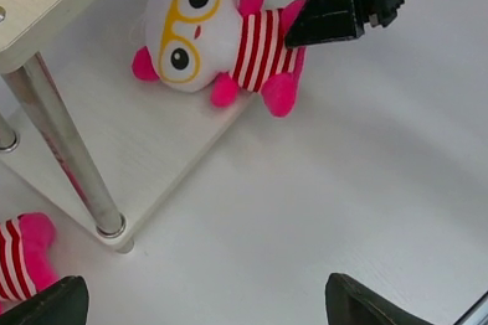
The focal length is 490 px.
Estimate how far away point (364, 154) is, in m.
0.58
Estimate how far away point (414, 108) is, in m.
0.60
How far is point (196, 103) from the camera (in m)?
0.54
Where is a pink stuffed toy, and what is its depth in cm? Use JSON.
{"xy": [210, 35], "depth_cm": 48.2}
